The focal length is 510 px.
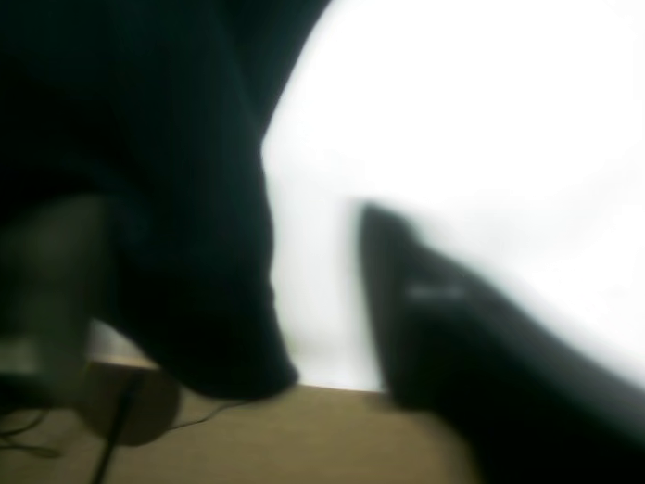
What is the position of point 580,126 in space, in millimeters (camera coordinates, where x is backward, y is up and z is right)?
(-178, 36, 79)

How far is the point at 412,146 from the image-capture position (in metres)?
0.168

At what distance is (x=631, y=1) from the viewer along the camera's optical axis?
172 millimetres

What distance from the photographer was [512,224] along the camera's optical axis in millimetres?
181

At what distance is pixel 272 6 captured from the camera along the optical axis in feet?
0.405

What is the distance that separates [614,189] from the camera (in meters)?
0.186

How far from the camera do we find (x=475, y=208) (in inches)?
6.95

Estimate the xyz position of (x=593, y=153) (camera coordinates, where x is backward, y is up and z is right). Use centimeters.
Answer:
(-18.1, 2.8, 8.4)

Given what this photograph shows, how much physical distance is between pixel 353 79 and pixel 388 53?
0.041 feet

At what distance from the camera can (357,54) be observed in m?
0.158

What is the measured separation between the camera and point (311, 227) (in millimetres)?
155

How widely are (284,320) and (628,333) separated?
4.98 inches

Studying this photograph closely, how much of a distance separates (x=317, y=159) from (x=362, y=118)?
1.8cm

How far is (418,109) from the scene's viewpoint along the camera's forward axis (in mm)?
165

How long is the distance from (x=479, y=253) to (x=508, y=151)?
34 millimetres

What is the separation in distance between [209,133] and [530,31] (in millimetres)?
105

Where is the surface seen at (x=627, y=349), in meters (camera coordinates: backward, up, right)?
(-0.200, -0.038, 0.105)

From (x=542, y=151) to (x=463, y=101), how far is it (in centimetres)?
3.1
